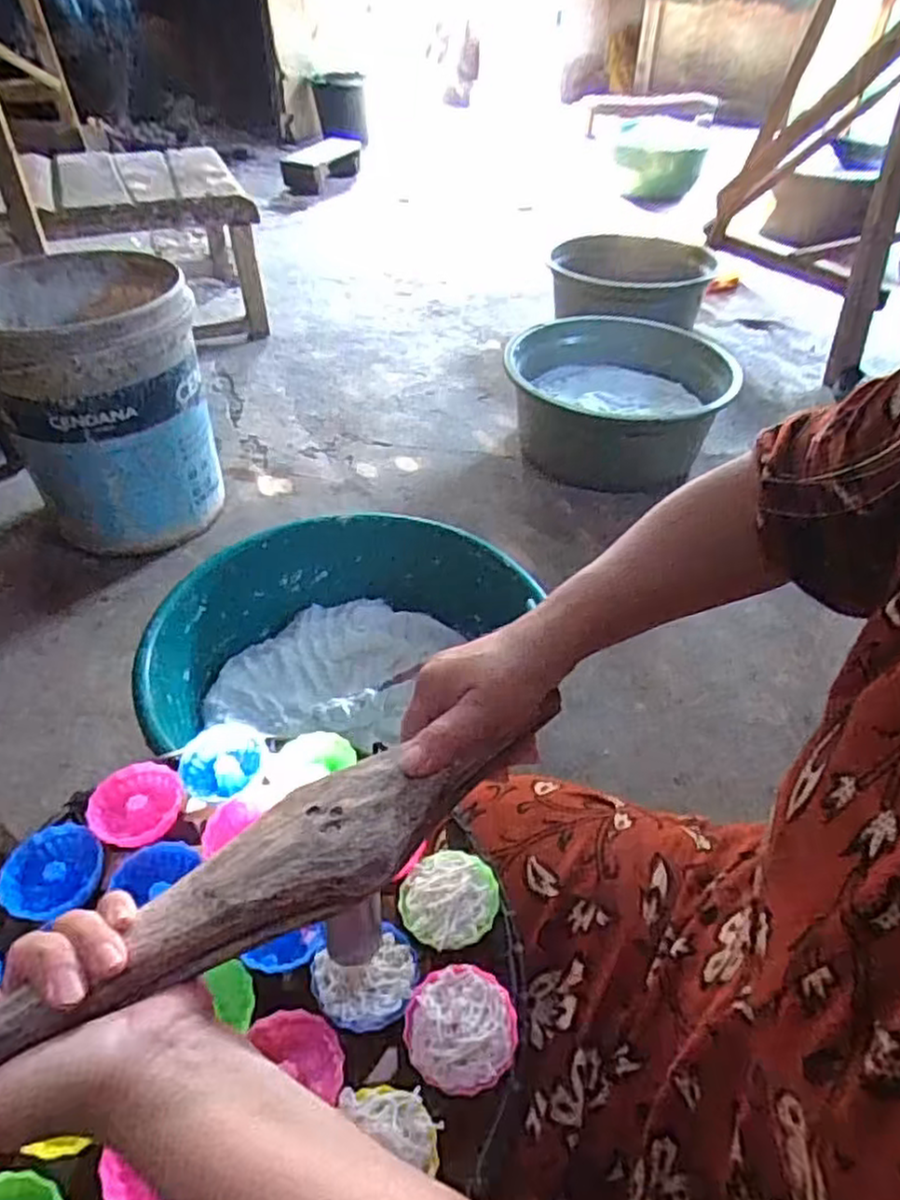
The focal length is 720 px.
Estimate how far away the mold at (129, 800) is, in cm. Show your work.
Endpoints: (86, 807), (183, 807)
Actual span ≈ 6.9 cm
Apparent span = 183 - 86 = 97 px
Depth = focal length * actual span / apparent span = 720 * 6.9 / 97 = 51.2 cm
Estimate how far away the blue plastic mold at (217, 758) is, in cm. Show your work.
Endpoints: (178, 762), (263, 762)
Actual span ≈ 6.4 cm
Apparent span = 263 - 178 = 85 px
Depth = focal length * actual span / apparent span = 720 * 6.4 / 85 = 54.2 cm
